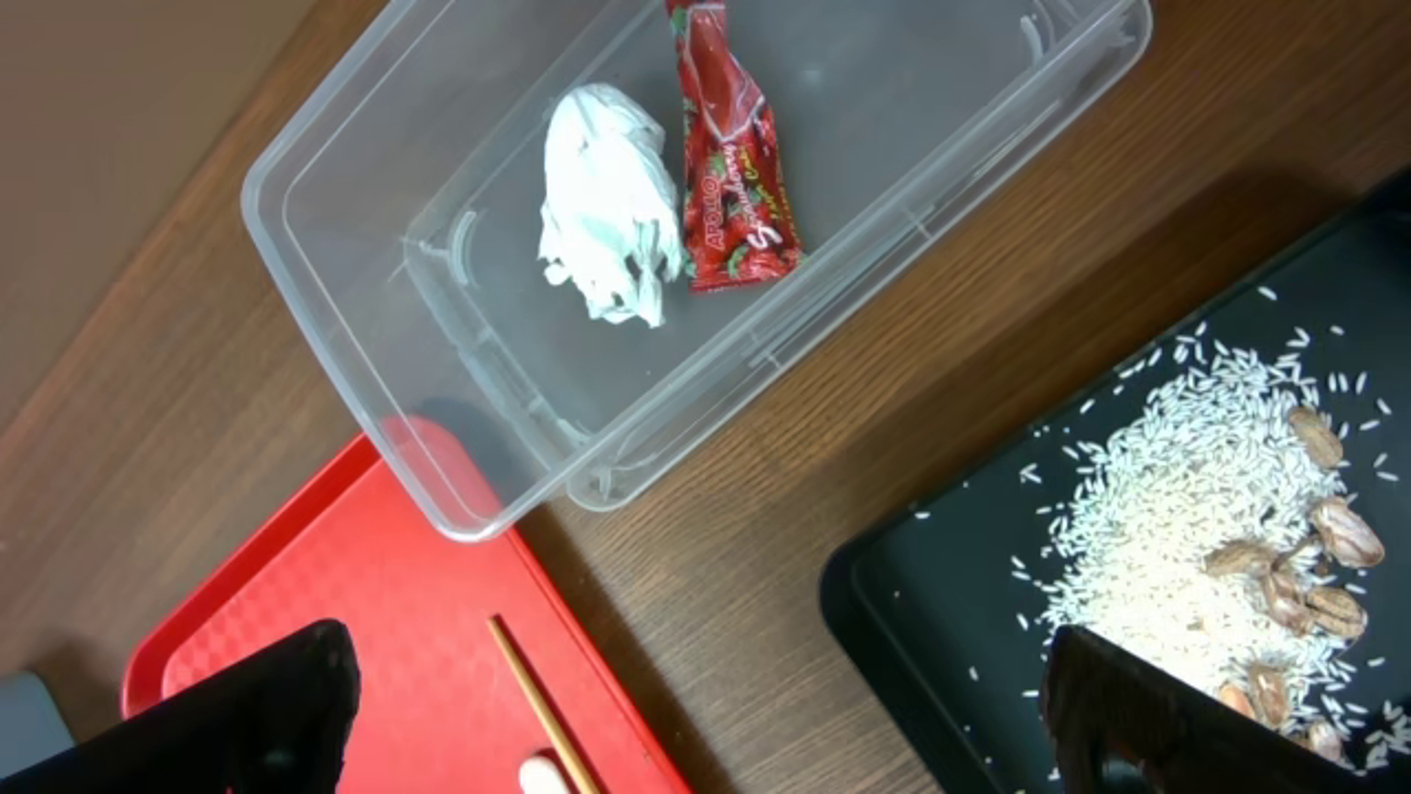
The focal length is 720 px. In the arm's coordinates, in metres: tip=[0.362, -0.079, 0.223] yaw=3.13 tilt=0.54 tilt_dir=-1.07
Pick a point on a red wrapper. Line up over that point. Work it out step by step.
Red wrapper: at (741, 234)
Where the gripper would land: (847, 490)
Offset right in the image ≈ -0.043 m
Offset up in the image ≈ 0.111 m
Image right, in the arm's axes = (cos(yaw), sin(yaw)) = (cos(3.13), sin(3.13)) = (-1.000, 0.012)
Image up, in the arm's axes = (-sin(yaw), cos(yaw)) = (-0.012, -1.000)
Move = offset right · image right + offset up · image up = -0.043 · (-1.000, 0.012) + 0.111 · (-0.012, -1.000) = (0.042, -0.112) m
Goal = tip + move = (0.362, -0.079) + (0.042, -0.112) = (0.404, -0.191) m
Distance to move = √(0.042² + (-0.112)²) = 0.120 m
Lined up before the move (within 0.02 m)? 0.120 ≥ 0.02, so no
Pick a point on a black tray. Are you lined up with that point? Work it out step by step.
Black tray: at (922, 594)
Where the gripper would land: (847, 490)
Offset right in the image ≈ 0.032 m
Offset up in the image ≈ -0.044 m
Image right, in the arm's axes = (cos(yaw), sin(yaw)) = (cos(3.13), sin(3.13)) = (-1.000, 0.012)
Image up, in the arm's axes = (-sin(yaw), cos(yaw)) = (-0.012, -1.000)
Move = offset right · image right + offset up · image up = 0.032 · (-1.000, 0.012) + (-0.044) · (-0.012, -1.000) = (-0.031, 0.044) m
Goal = tip + move = (0.362, -0.079) + (-0.031, 0.044) = (0.331, -0.035) m
Distance to move = √((-0.031)² + 0.044²) = 0.054 m
Lined up (within 0.02 m)? 0.054 ≥ 0.02, so no
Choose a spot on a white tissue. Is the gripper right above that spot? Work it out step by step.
White tissue: at (609, 201)
Where the gripper would land: (847, 490)
Offset right in the image ≈ -0.102 m
Offset up in the image ≈ 0.128 m
Image right, in the arm's axes = (cos(yaw), sin(yaw)) = (cos(3.13), sin(3.13)) = (-1.000, 0.012)
Image up, in the arm's axes = (-sin(yaw), cos(yaw)) = (-0.012, -1.000)
Move = offset right · image right + offset up · image up = -0.102 · (-1.000, 0.012) + 0.128 · (-0.012, -1.000) = (0.100, -0.129) m
Goal = tip + move = (0.362, -0.079) + (0.100, -0.129) = (0.462, -0.208) m
Distance to move = √(0.100² + (-0.129)²) = 0.163 m
Lined up (within 0.02 m)? 0.163 ≥ 0.02, so no
